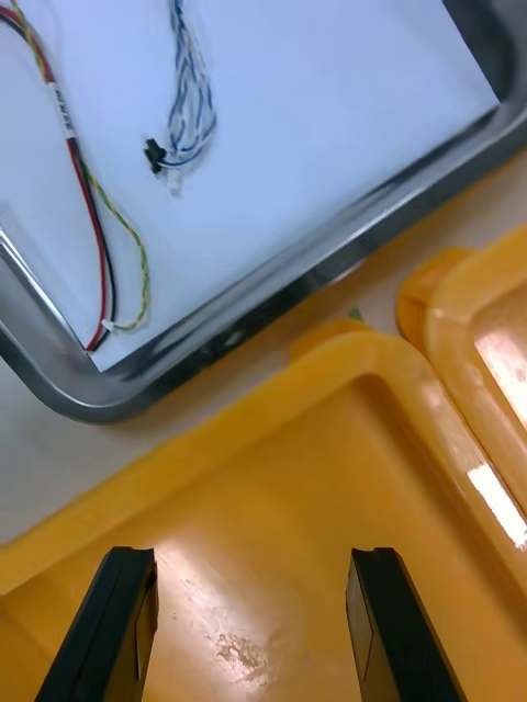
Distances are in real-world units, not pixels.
Prompt: What is the direct line distance between the spot at pixel [380, 411] and the spot at pixel [479, 620]? Answer in a sentence.
Response: The vector from the spot at pixel [380, 411] to the spot at pixel [479, 620] has a length of 0.144 meters.

Prompt: What is the direct line distance between the spot at pixel [230, 687] and the metal tray at pixel [329, 270]? Answer in a sentence.
Response: The vector from the spot at pixel [230, 687] to the metal tray at pixel [329, 270] has a length of 0.267 meters.

Prompt: What is the direct line distance between the spot at pixel [222, 602] and the spot at pixel [53, 199]? Answer in a sentence.
Response: The vector from the spot at pixel [222, 602] to the spot at pixel [53, 199] has a length of 0.239 meters.

Prompt: What is the direct line distance between the spot at pixel [415, 471] and the spot at pixel [37, 24]? Answer in a sentence.
Response: The vector from the spot at pixel [415, 471] to the spot at pixel [37, 24] has a length of 0.273 meters.

Prompt: Compute the depth difference, the spot at pixel [230, 687] minus the metal tray at pixel [329, 270]. Answer in a sentence.
Response: The camera's distance to the spot at pixel [230, 687] is greater than its distance to the metal tray at pixel [329, 270] by 0.097 meters.

Prompt: The spot at pixel [479, 620] — depth? Answer in a sentence.
Response: Looking through the camera, the spot at pixel [479, 620] is about 0.248 meters away.

